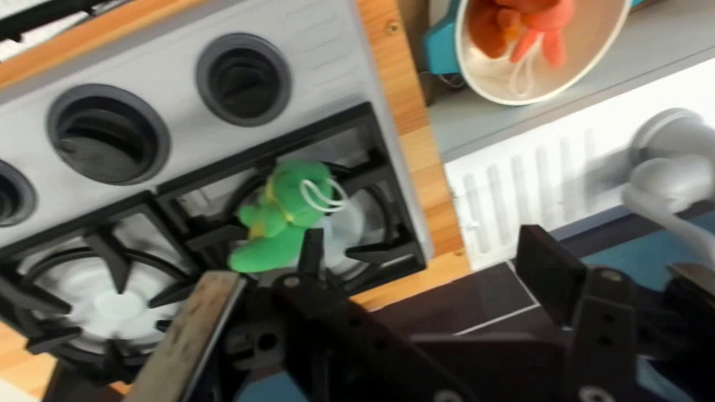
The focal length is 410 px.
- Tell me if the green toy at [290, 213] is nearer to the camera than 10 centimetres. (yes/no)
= No
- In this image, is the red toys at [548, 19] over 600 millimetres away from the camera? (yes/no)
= No
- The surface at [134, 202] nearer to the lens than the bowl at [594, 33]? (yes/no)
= Yes
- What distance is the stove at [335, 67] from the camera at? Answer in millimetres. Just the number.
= 219
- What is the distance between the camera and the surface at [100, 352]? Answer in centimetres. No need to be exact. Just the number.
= 29
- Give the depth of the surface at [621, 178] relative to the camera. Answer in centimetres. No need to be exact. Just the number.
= 32
